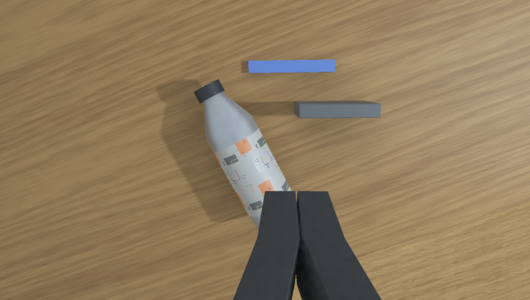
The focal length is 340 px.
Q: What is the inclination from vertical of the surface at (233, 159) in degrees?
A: 73°.
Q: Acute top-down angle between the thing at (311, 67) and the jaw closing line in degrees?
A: 1°.
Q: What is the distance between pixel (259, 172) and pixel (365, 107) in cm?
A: 12.4 centimeters.
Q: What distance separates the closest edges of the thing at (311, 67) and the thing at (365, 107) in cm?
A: 3.2 centimeters.
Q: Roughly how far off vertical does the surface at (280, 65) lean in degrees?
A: 90°.
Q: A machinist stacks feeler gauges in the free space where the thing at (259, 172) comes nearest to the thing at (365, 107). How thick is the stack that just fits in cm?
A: 4.2 centimeters.
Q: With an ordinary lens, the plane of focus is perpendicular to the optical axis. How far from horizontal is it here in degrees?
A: 11°.
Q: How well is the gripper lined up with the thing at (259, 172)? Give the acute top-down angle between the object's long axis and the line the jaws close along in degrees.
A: 62°.
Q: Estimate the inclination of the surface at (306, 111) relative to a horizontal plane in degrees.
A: 0°.
